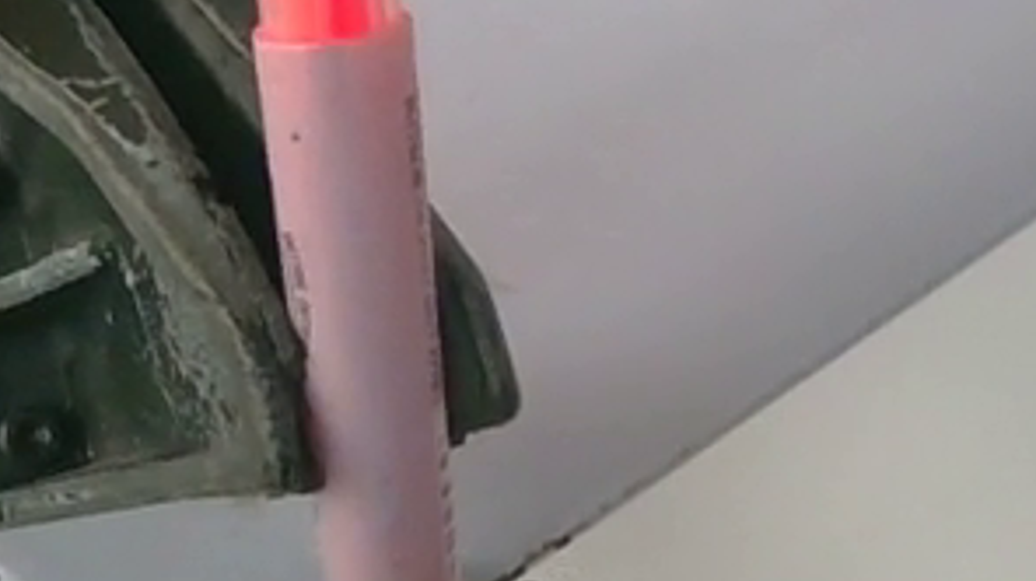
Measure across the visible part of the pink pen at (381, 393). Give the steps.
Actual span: about 1.1 cm
Opposite edges: (309, 401), (441, 388)
Span in pixels = sqrt((441 - 309)^2 + (401 - 388)^2) = 133 px
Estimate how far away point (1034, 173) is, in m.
0.834
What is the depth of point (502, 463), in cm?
82.9
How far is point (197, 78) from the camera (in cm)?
14.7
